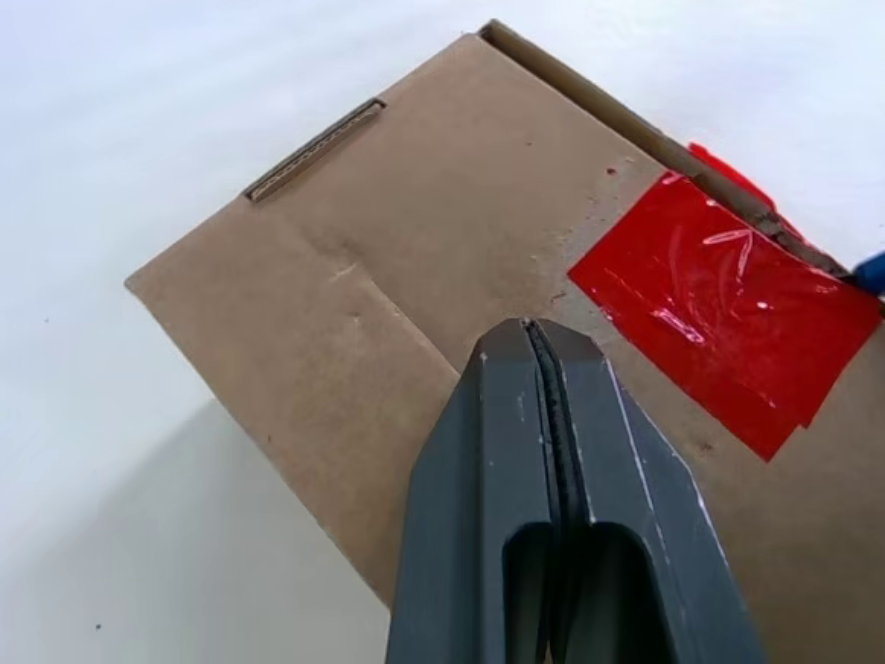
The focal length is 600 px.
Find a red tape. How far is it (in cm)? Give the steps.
Pixel: (724, 308)
Edge pixels: (626, 214), (830, 388)
Size in pixels = sqrt((830 - 626)^2 + (388 - 214)^2) = 268 px
True size: about 4.8 cm
Depth = focal length * true size / size in pixels = 600 * 4.8 / 268 = 10.7 cm
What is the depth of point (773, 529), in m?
0.09
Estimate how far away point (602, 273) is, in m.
0.11
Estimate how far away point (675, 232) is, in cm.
11.6
